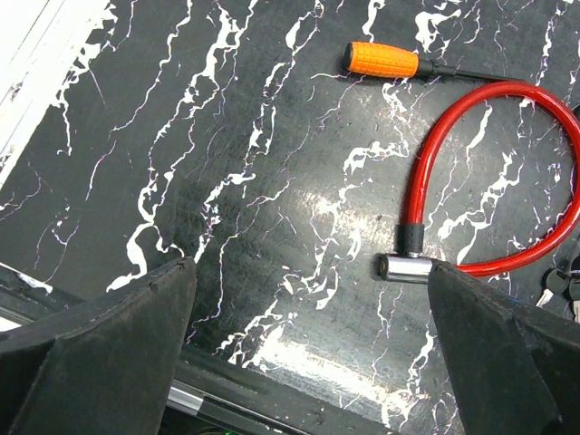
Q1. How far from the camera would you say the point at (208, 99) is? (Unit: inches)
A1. About 13.5 in.

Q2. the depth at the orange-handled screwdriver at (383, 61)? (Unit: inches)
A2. Depth: 13.2 in.

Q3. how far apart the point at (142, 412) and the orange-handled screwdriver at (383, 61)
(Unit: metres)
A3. 0.319 m or so.

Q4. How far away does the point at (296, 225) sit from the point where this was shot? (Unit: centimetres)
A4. Roughly 34.2 cm from the viewpoint.

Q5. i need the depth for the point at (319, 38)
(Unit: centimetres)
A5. 35.5 cm.

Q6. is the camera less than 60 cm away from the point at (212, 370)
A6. yes

